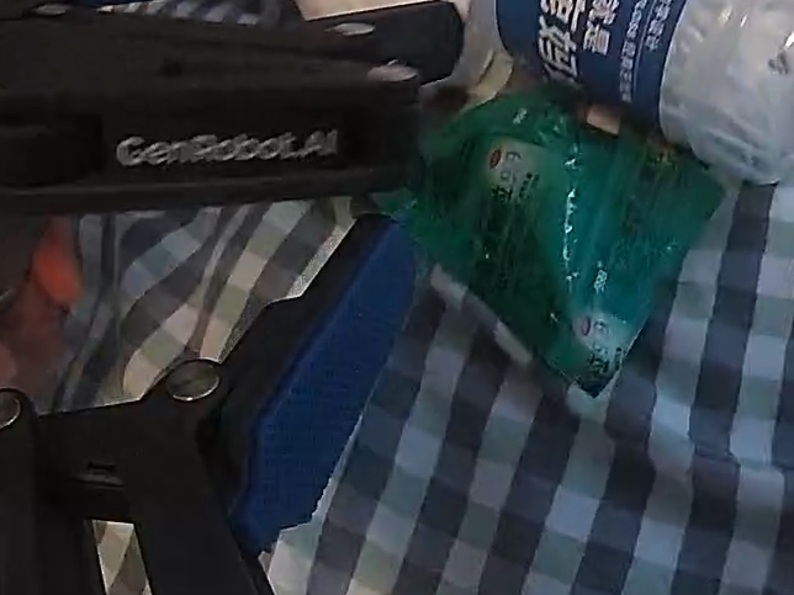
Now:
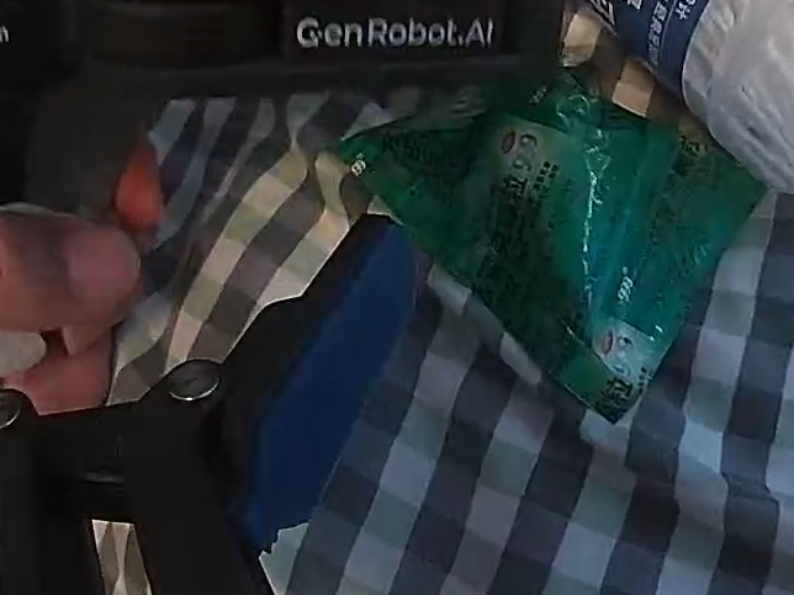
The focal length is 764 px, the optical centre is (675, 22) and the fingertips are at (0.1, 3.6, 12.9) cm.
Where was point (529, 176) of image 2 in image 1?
[514, 186]
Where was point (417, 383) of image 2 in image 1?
[423, 370]
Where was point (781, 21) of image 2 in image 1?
[733, 47]
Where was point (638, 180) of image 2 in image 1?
[608, 187]
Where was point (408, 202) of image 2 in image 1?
[411, 214]
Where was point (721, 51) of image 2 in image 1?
[686, 74]
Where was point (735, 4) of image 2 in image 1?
[696, 27]
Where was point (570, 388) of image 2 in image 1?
[555, 367]
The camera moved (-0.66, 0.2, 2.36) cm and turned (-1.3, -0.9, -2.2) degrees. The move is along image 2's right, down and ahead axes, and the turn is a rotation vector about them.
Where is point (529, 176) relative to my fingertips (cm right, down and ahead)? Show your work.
In image 1: (514, 186)
Lens distortion: too large to triangulate
Estimated depth ~ 14.1 cm
Right of the camera = (x - centre x) * depth / focal length = (529 - 675) * 14.1 / 764 = -2.7 cm
Down from the camera = (y - centre y) * depth / focal length = (176 - 22) * 14.1 / 764 = 2.8 cm
Offset = (right, down, depth) - fingertips = (-2.7, 2.8, 14.1) - (0.1, 3.6, 12.9) = (-2.8, -0.8, 1.2) cm
Between the fingers? maybe
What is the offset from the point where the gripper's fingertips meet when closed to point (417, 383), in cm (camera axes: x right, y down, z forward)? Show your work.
In image 1: (423, 370)
Lens distortion: large, but it has little effect on this depth
With the camera's turn undone = (423, 370) rotated by (1.3, 0.9, 2.2) degrees = (426, 338)
Parallax in y = 338 - 383 = -45 px
Pixels from centre = 338 - 22 = 316 px
Depth = (focal length * move down - pixels from centre * move ahead) / parallax = (764 * 0.2 - 316 * 2.36) / (-45) = (152.8 - 745.76) / (-45) = -592.96 / (-45) = 13.2 cm
Right of the camera ~ -5.1 cm
Down from the camera ~ 7.1 cm
Offset = (right, down, depth) - fingertips = (-5.1, 7.1, 13.2) - (0.1, 3.6, 12.9) = (-5.2, 3.5, 0.3) cm
Between the fingers? no
